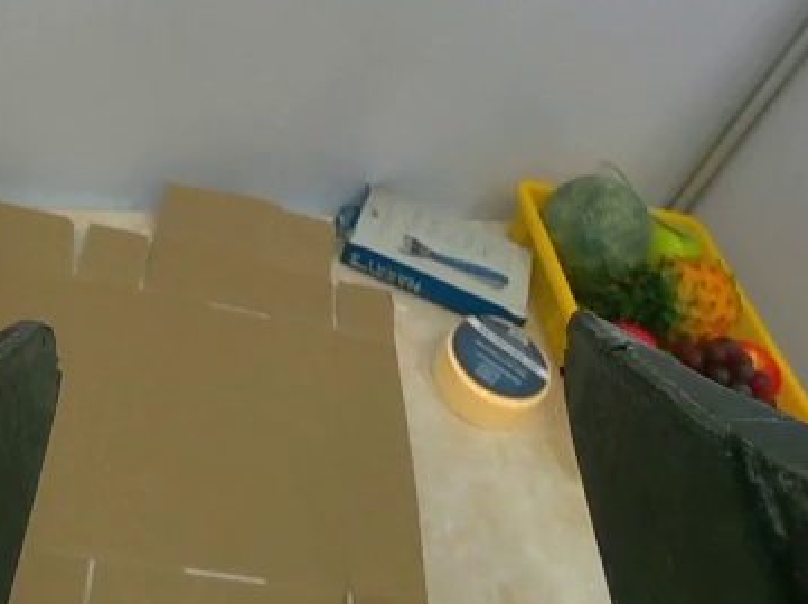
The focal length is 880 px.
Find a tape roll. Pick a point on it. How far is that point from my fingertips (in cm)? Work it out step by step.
Where the fingertips would meet: at (305, 337), depth ≈ 14.9 cm
Tape roll: at (491, 370), depth ≈ 78.1 cm
Ahead = object depth − fingertip depth = 78.1 − 14.9 = 63.2 cm
Right of the fingertips ≈ 17.0 cm
Down from the fingertips ≈ 11.1 cm
Total distance = √(ahead² + right² + down²) = √(63.2² + 17.0² + 11.1²) = 66.4 cm
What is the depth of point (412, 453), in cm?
73.7
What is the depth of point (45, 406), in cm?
14.5
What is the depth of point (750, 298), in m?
1.04
